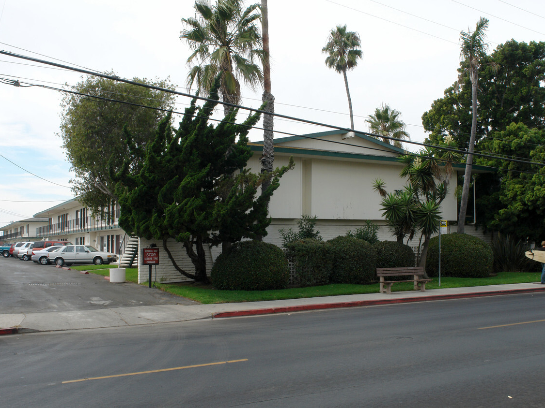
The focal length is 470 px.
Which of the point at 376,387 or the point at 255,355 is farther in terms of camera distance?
the point at 255,355

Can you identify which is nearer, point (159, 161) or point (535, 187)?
point (159, 161)

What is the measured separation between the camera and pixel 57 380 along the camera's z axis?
6369 millimetres

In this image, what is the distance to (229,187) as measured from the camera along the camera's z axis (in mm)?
16521

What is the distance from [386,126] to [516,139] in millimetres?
14760

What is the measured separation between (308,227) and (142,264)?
7195 millimetres

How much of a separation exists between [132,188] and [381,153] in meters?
13.8

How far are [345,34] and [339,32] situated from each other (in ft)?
1.81

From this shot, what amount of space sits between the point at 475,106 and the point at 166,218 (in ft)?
63.2

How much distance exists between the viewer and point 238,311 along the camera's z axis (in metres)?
12.7

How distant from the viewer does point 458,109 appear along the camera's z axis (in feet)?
122

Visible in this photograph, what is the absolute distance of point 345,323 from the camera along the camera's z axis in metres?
11.1

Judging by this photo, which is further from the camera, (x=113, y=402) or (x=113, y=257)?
(x=113, y=257)

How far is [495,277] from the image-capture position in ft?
73.4

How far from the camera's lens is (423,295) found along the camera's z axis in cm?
1643

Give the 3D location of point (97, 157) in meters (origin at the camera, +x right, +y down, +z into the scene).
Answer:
(-10.07, -2.66, 27.19)

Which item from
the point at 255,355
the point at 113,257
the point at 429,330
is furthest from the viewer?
the point at 113,257

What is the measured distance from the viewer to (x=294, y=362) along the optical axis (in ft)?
23.7

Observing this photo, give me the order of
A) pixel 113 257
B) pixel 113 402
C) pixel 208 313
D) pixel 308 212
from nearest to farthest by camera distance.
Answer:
pixel 113 402, pixel 208 313, pixel 308 212, pixel 113 257

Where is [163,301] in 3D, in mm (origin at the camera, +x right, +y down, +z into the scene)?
(-3425, 3055, 14766)

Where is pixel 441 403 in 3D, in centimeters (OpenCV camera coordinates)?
(191, 226, 527)

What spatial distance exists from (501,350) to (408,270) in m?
10.1

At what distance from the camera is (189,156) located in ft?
52.0
